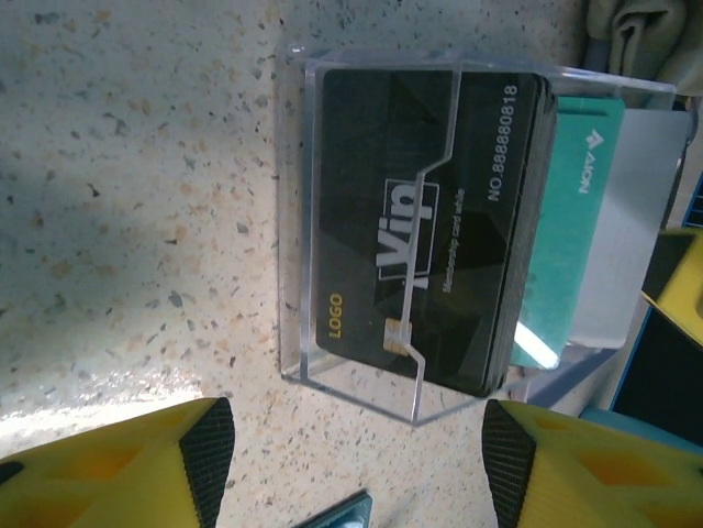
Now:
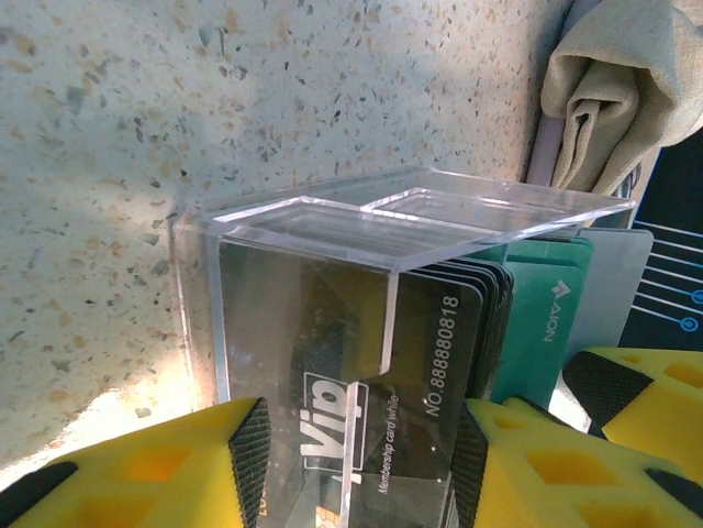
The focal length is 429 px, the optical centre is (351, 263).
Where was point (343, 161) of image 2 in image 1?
[404, 44]
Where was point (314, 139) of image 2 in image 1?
[381, 18]
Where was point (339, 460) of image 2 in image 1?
[403, 270]
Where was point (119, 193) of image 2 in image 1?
[236, 26]
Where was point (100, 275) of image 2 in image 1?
[220, 93]
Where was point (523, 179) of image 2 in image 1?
hidden
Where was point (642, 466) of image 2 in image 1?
on the gripper
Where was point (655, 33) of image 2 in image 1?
out of view
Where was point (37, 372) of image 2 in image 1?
[174, 162]
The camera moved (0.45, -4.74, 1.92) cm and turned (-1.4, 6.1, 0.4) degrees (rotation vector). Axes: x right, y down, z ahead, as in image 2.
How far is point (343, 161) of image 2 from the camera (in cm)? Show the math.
Same point in image 1: (404, 44)
Lens distortion: small
Corrected for the turn = (404, 44) rotated by (1.4, -6.1, -0.4) degrees = (357, 32)
Parallax in y = 32 − 161 = -129 px
Pixels from centre = 32 − 263 = -231 px
Depth = (focal length × move down − pixels from centre × move ahead) / parallax = (429 × (-4.74) − (-231) × 1.92) / (-129) = (-2033.46 − (-443.52)) / (-129) = -1589.94 / (-129) = 12.3 cm
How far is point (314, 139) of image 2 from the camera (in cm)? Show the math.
Same point in image 1: (381, 18)
Lens distortion: small
Corrected for the turn = (381, 18) rotated by (1.4, -6.1, -0.4) degrees = (334, 4)
Parallax in y = 4 − 139 = -135 px
Pixels from centre = 4 − 263 = -259 px
Depth = (focal length × move down − pixels from centre × move ahead) / parallax = (429 × (-4.74) − (-259) × 1.92) / (-135) = (-2033.46 − (-497.28)) / (-135) = -1536.18 / (-135) = 11.4 cm
